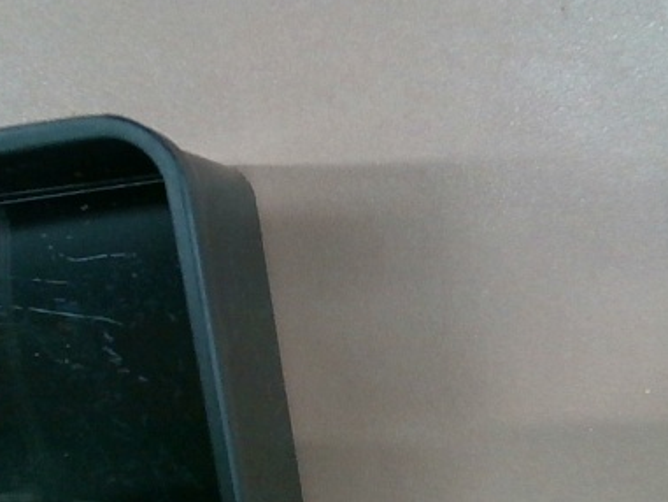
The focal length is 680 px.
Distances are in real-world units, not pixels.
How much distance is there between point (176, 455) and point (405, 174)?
0.11m

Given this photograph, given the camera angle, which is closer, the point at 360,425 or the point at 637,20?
the point at 637,20

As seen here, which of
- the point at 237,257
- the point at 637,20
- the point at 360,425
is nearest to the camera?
the point at 237,257

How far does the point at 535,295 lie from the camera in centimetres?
21.1

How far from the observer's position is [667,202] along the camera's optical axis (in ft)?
0.67

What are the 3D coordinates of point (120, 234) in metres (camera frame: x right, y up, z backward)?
(-0.061, 0.005, -0.197)

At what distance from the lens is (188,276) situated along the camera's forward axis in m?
0.12

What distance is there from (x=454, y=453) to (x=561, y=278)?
0.220 ft

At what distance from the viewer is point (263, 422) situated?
0.16 m

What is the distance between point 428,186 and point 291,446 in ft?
0.29

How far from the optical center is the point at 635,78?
20.0 cm

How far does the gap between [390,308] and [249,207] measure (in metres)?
0.06

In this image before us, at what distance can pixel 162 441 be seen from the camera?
0.20 m

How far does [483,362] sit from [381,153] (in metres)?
0.07

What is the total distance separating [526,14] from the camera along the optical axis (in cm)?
20.0

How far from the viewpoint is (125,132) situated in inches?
4.46

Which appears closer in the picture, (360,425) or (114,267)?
(114,267)

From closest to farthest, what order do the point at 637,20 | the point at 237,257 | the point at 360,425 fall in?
the point at 237,257 → the point at 637,20 → the point at 360,425

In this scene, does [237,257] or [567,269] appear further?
[567,269]

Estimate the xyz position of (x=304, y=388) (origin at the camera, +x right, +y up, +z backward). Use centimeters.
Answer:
(-1.0, -4.5, -22.0)

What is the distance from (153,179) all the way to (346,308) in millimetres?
70

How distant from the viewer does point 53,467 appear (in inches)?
8.26

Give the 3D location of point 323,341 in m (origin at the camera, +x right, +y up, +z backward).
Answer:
(-0.003, -0.029, -0.218)
